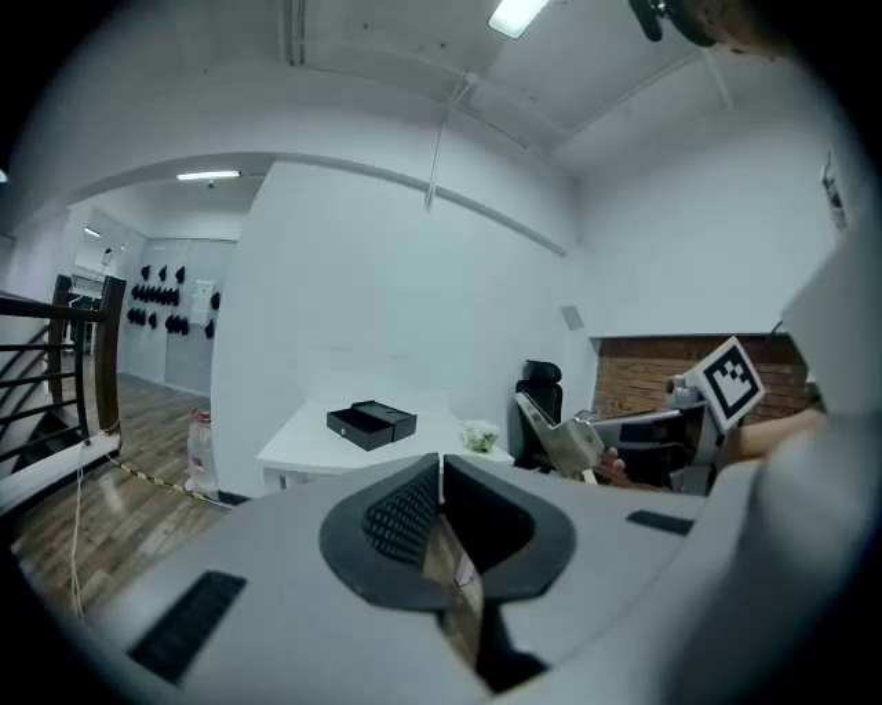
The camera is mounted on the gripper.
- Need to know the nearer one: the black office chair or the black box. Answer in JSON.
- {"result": "black box"}
